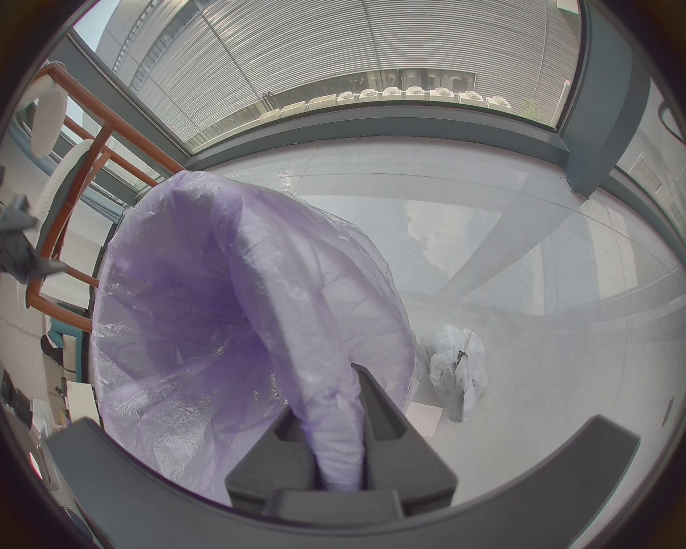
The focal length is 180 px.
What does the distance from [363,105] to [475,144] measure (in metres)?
0.282

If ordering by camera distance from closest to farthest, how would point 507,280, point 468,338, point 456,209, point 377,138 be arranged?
point 468,338
point 507,280
point 456,209
point 377,138

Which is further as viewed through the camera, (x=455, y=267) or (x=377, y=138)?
(x=377, y=138)

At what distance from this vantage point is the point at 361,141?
38.7 cm

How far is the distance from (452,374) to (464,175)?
0.345 meters

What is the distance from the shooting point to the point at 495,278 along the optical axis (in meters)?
0.228

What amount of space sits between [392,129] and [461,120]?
154mm

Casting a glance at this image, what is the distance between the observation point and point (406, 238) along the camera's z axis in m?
0.286

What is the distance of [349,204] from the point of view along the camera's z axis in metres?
0.335

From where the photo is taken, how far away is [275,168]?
0.443 metres

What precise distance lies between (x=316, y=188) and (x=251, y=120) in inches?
16.48

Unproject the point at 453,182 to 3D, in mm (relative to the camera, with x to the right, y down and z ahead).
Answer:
(208, -170, 291)

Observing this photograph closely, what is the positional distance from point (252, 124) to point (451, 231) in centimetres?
68.0

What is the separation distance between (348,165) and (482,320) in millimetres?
383

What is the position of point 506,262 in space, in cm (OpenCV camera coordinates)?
(25.4, -1.9, 22.9)

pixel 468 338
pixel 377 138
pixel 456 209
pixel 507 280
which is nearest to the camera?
pixel 468 338

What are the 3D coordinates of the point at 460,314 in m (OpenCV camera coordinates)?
(0.166, 0.056, 0.231)

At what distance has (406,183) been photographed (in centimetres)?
31.7

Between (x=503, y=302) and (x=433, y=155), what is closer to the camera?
(x=503, y=302)

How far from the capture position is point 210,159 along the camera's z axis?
571 mm

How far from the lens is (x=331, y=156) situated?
396mm

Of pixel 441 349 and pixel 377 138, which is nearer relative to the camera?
pixel 441 349

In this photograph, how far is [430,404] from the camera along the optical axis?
205 millimetres
